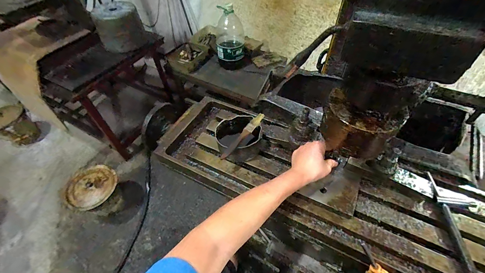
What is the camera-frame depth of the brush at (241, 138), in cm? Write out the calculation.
Opposite edges: (220, 157), (263, 114)
True size across the line of sight: about 14.1 cm
Size in pixels = sqrt((263 - 220)^2 + (157 - 114)^2) = 61 px
Focal length: about 230 px
Depth = focal length * true size / size in pixels = 230 * 14.1 / 61 = 53.2 cm
